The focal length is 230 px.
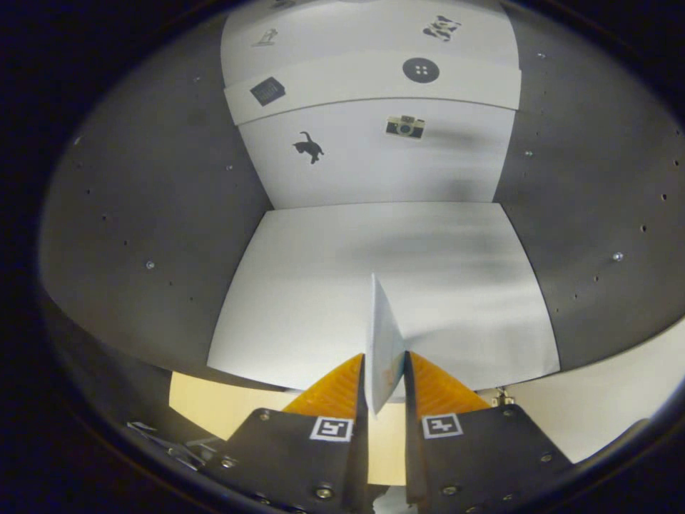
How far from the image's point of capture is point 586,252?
0.103 m

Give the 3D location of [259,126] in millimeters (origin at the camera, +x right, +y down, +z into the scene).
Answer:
(-119, -194, 249)

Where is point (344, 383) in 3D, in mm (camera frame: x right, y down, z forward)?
(-2, 72, 101)

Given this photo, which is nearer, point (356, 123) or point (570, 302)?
point (570, 302)

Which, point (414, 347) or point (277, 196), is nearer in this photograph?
point (414, 347)

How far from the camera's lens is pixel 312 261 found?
10.04 inches

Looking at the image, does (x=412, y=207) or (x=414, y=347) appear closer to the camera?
(x=414, y=347)

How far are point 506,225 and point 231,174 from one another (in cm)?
35.8

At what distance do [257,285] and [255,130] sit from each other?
227 millimetres

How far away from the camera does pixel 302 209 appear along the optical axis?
333 millimetres

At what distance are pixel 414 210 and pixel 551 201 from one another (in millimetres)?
173

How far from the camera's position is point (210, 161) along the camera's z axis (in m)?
0.214

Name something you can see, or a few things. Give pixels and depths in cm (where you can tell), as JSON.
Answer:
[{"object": "white shelf floor", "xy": [324, 278], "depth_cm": 23.6}, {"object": "cabinet", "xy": [138, 235]}, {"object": "round button", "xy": [420, 70]}, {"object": "black cat", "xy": [309, 147], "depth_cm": 27.5}, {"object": "dark square", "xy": [267, 91]}, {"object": "thin flat card", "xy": [383, 343]}]

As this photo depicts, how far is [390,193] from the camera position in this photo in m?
0.319

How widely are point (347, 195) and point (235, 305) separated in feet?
0.741

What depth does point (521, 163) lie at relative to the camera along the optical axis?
0.191 meters

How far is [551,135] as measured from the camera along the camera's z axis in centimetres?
12.1

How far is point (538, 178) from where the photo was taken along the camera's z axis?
164 mm
